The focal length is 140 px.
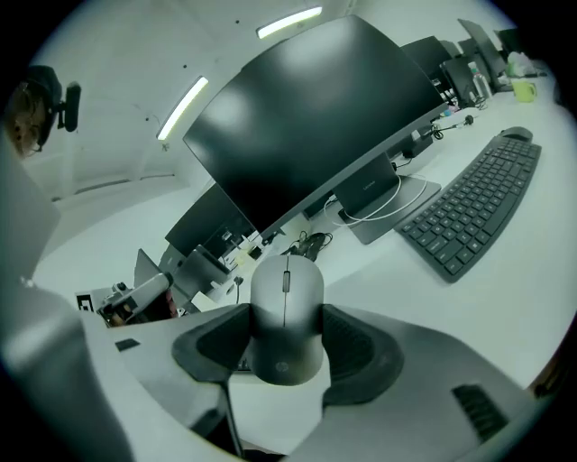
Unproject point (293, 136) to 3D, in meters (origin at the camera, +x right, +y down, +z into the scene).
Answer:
(0.010, -0.176, 0.214)

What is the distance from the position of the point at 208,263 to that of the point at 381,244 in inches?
28.88

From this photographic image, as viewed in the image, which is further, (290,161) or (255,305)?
(290,161)

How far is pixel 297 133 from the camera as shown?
0.691ft

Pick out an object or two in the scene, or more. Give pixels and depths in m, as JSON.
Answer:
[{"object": "mouse", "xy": [286, 316], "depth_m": 0.095}]

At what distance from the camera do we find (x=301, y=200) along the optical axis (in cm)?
25.3

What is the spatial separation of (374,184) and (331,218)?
167mm

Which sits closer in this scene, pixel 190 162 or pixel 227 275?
pixel 227 275

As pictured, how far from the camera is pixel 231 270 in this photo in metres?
0.797

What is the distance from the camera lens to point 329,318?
0.090 meters

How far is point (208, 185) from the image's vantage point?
9.142 feet

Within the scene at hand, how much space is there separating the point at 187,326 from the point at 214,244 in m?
0.872

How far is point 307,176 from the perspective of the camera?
23.6 cm

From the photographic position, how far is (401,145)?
13.48 inches

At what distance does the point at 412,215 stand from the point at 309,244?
23.4 cm

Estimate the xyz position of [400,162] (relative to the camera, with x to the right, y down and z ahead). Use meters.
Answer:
(0.378, -0.240, 0.348)

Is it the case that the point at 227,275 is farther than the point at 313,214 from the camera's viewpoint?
Yes

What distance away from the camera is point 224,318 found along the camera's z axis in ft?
0.233
